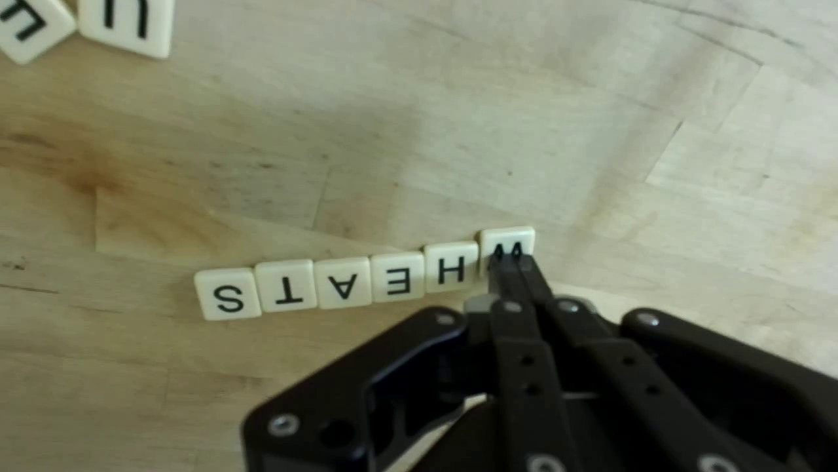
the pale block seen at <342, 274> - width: 2cm
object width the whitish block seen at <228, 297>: 2cm
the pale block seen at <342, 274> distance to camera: 16cm
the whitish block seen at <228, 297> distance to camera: 16cm
